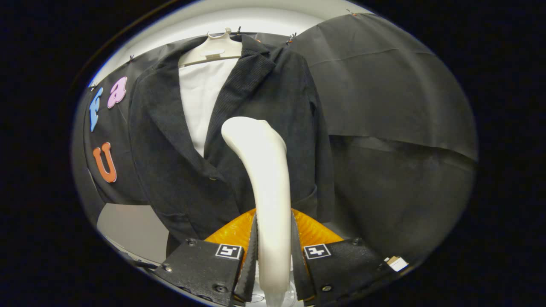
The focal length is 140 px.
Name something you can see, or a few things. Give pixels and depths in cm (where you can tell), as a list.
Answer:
- cream-white curved plastic garment steamer [263, 179]: 12.0 cm
- dark corduroy jacket [273, 98]: 21.1 cm
- cream hanger [211, 50]

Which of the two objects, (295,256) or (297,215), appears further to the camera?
(297,215)

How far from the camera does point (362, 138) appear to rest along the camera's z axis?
1.390 ft

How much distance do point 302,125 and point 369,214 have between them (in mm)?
554

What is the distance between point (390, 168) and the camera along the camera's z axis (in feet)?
1.128

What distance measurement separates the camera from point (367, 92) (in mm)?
353

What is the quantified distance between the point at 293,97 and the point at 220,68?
0.485 ft

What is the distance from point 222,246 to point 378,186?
0.539 meters

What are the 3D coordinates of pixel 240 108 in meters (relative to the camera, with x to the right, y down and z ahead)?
(-0.055, -0.083, 0.192)

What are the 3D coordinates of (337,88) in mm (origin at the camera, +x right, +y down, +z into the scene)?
(245, -314, 454)

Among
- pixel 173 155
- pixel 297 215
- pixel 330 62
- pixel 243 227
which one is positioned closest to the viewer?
pixel 243 227

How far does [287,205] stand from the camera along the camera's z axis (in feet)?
0.381

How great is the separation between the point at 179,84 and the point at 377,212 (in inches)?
29.86

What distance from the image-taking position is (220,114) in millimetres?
178

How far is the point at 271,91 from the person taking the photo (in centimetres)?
20.7

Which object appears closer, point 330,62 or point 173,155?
point 173,155

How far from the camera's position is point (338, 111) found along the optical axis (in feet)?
1.571

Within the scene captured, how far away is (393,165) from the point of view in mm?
334
